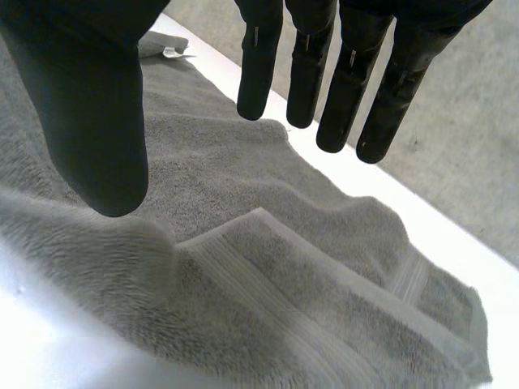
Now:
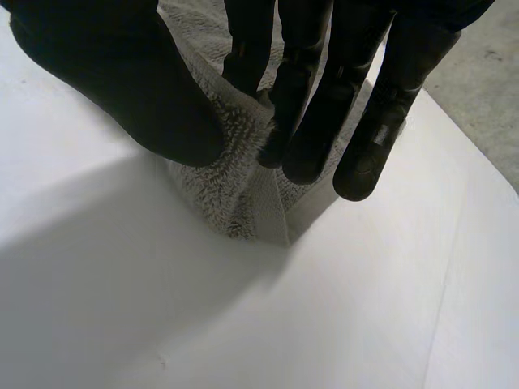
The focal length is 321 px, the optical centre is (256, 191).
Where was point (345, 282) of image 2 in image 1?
out of view
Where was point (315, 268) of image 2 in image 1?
out of view
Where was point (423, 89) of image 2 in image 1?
[469, 234]
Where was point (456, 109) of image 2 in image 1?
[512, 251]
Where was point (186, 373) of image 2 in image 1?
out of view
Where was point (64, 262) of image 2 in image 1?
out of view
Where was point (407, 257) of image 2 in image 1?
out of view
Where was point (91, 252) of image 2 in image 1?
out of view
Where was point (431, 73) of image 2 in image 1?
[472, 218]
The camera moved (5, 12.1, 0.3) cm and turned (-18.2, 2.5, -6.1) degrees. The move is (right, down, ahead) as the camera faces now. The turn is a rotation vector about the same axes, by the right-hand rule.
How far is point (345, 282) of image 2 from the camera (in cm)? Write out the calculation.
Match in image 1: out of view, so can't triangulate
Depth ≈ 19.7 cm
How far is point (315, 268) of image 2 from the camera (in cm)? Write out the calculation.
Match in image 1: out of view, so can't triangulate
Depth ≈ 18.9 cm
